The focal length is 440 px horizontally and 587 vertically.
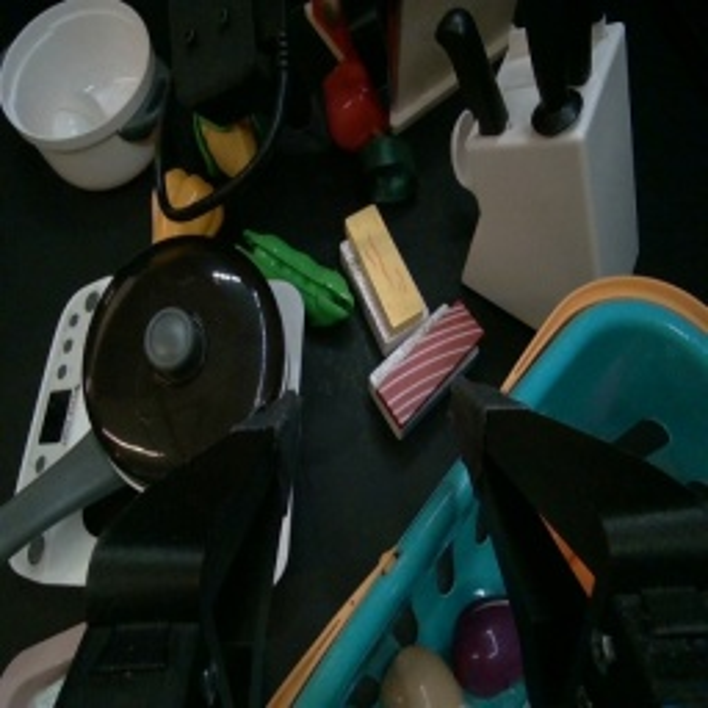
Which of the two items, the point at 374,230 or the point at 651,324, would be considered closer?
the point at 651,324

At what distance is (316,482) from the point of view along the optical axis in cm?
28.7

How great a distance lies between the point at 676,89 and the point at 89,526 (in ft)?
1.776

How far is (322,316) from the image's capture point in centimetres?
30.6

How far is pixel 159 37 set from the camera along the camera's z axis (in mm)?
432

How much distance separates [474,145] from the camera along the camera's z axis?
0.247 meters

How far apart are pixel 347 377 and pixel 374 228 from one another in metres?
0.083

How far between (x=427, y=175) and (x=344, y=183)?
70 mm

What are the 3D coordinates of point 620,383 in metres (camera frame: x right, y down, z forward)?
(0.126, 0.011, 0.205)

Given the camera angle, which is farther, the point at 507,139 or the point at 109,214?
the point at 109,214

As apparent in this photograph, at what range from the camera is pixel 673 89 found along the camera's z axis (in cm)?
39.3

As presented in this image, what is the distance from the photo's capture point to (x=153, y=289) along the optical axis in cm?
25.2

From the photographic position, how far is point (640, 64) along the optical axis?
1.326 ft

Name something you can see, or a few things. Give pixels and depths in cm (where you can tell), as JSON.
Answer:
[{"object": "white knife block", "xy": [543, 153]}, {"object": "pan", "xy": [172, 347], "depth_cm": 22.9}, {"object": "teal basket", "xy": [587, 383]}, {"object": "white bowl", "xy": [81, 78], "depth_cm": 37.7}]

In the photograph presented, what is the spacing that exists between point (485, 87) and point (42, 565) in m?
0.326

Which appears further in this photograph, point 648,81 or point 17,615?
point 648,81

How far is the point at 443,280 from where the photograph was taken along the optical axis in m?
0.330

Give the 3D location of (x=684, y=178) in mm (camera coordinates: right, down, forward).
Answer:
(274, -109, 359)
